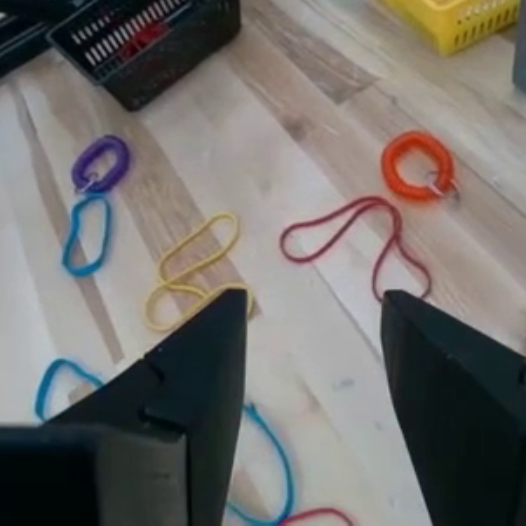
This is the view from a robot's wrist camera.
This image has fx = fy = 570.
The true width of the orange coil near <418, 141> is 2in.
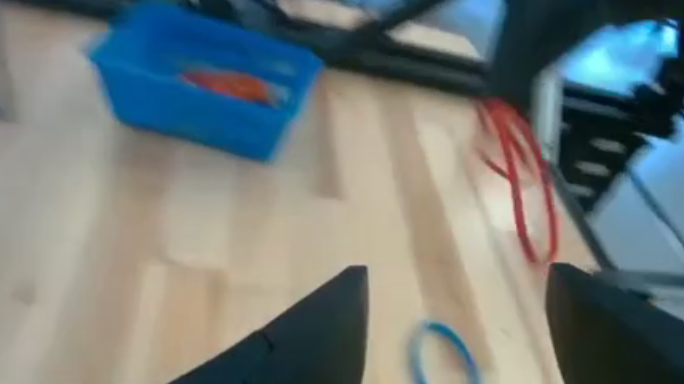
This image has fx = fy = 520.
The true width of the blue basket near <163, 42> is 6in.
